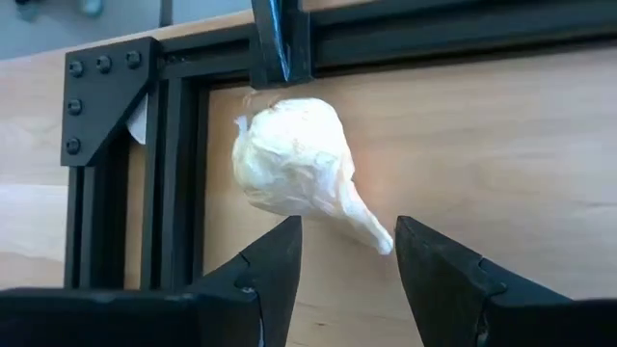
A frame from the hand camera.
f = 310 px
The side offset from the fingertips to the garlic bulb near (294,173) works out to 15 mm left.
